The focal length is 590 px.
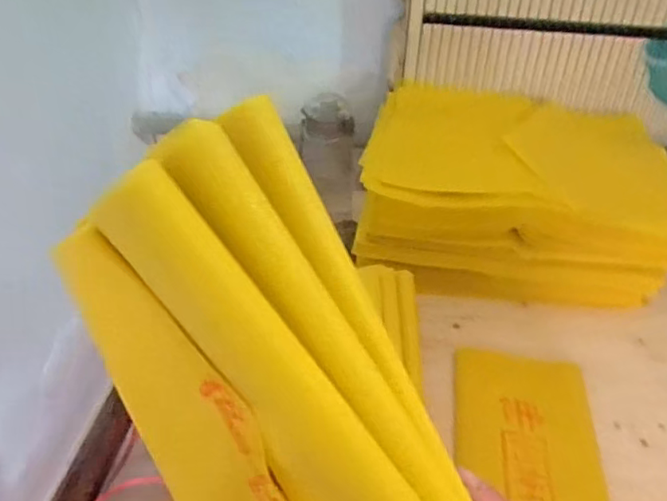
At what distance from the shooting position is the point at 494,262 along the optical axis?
0.715 metres

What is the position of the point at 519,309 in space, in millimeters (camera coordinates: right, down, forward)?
(232, 73, 739)

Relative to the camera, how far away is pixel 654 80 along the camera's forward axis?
87.7cm

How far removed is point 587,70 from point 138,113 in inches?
29.13

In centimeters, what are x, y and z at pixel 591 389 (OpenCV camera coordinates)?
(27.6, 14.9, 63.1)

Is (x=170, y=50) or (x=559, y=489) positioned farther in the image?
(x=170, y=50)

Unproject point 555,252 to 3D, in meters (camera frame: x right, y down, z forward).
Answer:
(0.261, 0.002, 0.697)

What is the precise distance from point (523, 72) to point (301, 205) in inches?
32.45

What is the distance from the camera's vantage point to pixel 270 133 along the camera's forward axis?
0.168 meters

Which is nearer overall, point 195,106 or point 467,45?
point 467,45

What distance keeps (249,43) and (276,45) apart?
0.049 meters

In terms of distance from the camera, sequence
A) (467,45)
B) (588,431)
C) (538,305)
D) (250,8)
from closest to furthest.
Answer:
(588,431) < (538,305) < (467,45) < (250,8)

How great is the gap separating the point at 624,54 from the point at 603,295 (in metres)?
0.381

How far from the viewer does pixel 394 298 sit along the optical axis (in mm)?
629

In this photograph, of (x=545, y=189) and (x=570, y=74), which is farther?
(x=570, y=74)

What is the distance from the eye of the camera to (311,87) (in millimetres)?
1018

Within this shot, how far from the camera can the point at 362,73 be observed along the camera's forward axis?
98.0cm

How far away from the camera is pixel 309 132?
0.851 metres

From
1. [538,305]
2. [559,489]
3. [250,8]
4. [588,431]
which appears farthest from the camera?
[250,8]

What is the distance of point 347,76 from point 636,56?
438 mm

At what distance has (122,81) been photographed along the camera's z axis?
1009 mm

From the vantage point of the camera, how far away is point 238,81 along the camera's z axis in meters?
1.038

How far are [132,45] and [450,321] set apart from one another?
707 mm
